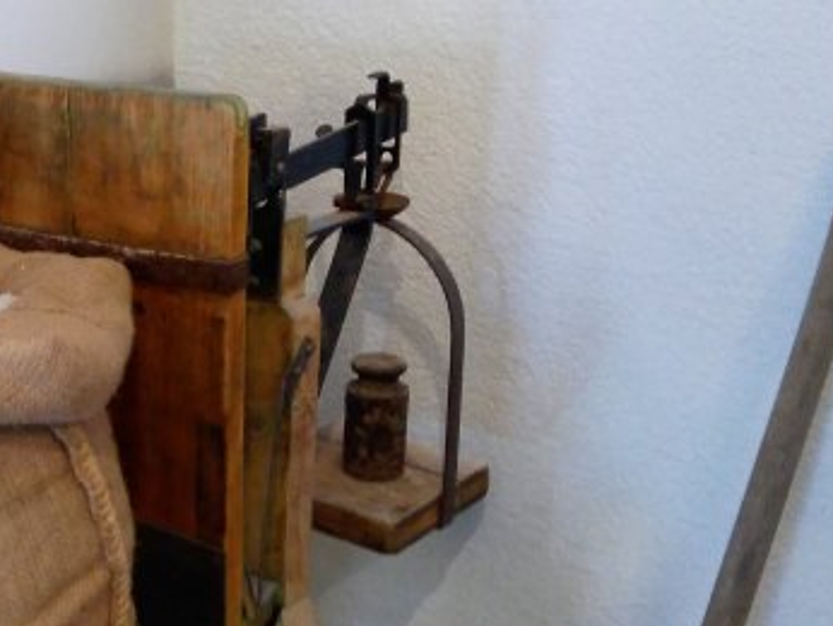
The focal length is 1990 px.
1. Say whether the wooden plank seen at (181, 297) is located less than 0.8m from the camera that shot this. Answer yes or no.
no
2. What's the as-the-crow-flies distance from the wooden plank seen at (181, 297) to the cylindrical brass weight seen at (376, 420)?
approximately 0.44m
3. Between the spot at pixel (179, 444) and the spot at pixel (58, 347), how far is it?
approximately 0.29m
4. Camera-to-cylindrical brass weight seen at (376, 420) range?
approximately 2.05m
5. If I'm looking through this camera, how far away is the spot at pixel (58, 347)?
approximately 1.47m
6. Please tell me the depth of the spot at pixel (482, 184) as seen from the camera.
approximately 2.09m
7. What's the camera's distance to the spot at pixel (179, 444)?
approximately 1.73m
